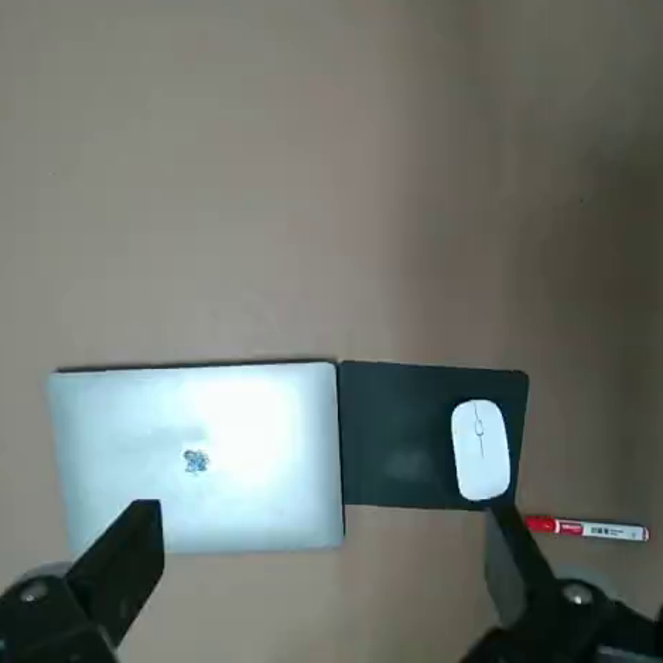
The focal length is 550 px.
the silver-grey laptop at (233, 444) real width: 208 mm
